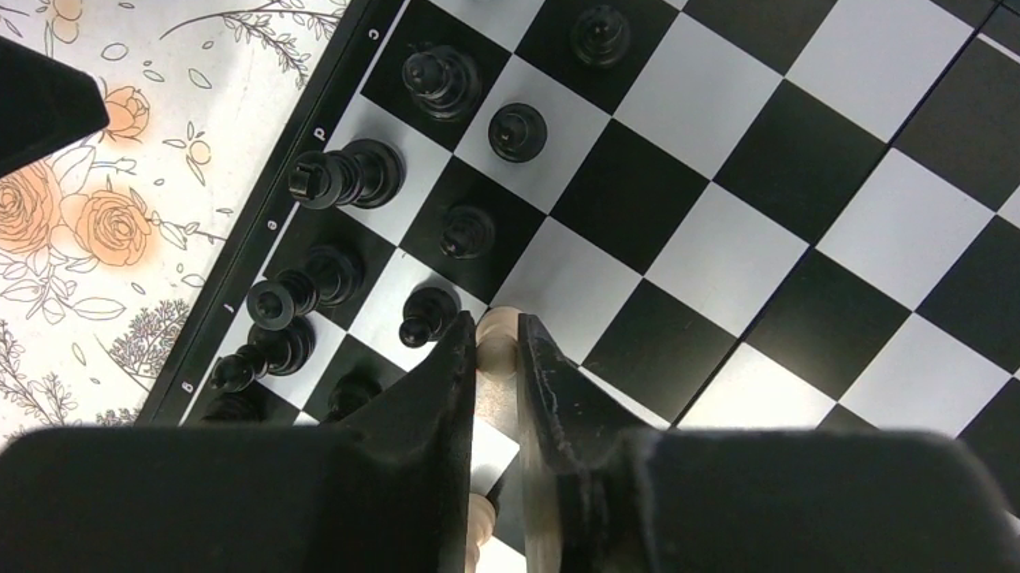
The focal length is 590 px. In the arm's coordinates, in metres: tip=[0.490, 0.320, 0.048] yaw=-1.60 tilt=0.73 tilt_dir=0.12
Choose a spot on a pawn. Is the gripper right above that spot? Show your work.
Pawn: pixel (430, 307)
Where the gripper would land: (509, 303)
Gap right in the picture: about -0.023 m
Gap up in the picture: about -0.001 m
Picture right, in the arm's axes = (cos(yaw), sin(yaw)) = (cos(-1.60), sin(-1.60)) = (-0.029, -1.000)
Picture up, in the arm's axes = (-sin(yaw), cos(yaw)) = (1.000, -0.029)
Move = gap right * picture right + gap up * picture up = -0.023 * (-0.029, -1.000) + (-0.001) * (1.000, -0.029) = (0.000, 0.023) m
Goal = tip + move = (0.490, 0.320) + (0.000, 0.023) = (0.490, 0.343) m
Distance to move = sqrt(0.000^2 + 0.023^2) = 0.023 m
Lined up (within 0.02 m)? 0.023 >= 0.02, so no
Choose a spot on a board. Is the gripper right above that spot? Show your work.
Board: pixel (784, 250)
Where the gripper would land: (509, 303)
Gap right in the picture: about 0.075 m
Gap up in the picture: about 0.016 m
Picture right, in the arm's axes = (cos(yaw), sin(yaw)) = (cos(-1.60), sin(-1.60)) = (-0.029, -1.000)
Picture up, in the arm's axes = (-sin(yaw), cos(yaw)) = (1.000, -0.029)
Move = gap right * picture right + gap up * picture up = 0.075 * (-0.029, -1.000) + 0.016 * (1.000, -0.029) = (0.014, -0.075) m
Goal = tip + move = (0.490, 0.320) + (0.014, -0.075) = (0.504, 0.245) m
Distance to move = sqrt(0.014^2 + (-0.075)^2) = 0.076 m
Lined up (within 0.02 m)? 0.076 >= 0.02, so no
